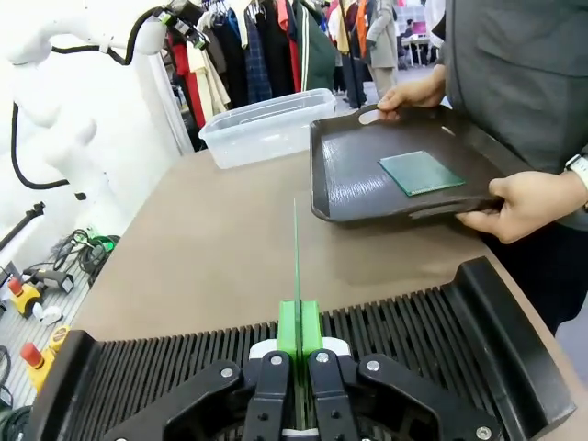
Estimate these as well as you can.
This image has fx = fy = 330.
- Order the surface at (247,251) and the surface at (271,280) by distance to the camera: which is closest?
- the surface at (271,280)
- Report the depth value at the surface at (531,125).
- 13.1 inches
- How far back from the lens is the surface at (540,377)?
- 7.0 inches
